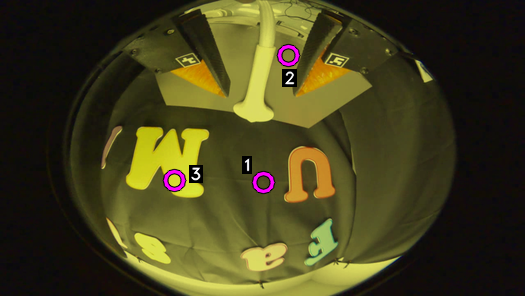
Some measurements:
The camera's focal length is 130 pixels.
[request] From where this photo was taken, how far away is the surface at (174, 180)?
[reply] About 41 centimeters
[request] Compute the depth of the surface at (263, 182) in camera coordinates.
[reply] About 54 centimeters
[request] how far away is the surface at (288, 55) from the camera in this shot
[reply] About 20 centimeters
